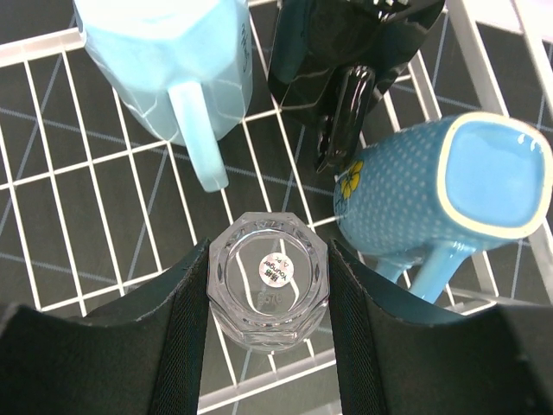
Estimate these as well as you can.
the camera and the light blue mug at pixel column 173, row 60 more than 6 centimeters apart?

Yes.

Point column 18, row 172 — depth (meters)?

0.261 meters from the camera.

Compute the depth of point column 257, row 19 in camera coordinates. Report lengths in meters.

0.289 meters or so.

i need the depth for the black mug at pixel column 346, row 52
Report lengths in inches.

Somewhere near 6.0 inches.

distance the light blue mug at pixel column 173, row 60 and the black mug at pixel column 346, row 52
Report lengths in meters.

I get 0.076 meters.

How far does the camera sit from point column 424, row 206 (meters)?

Roughly 0.141 meters.

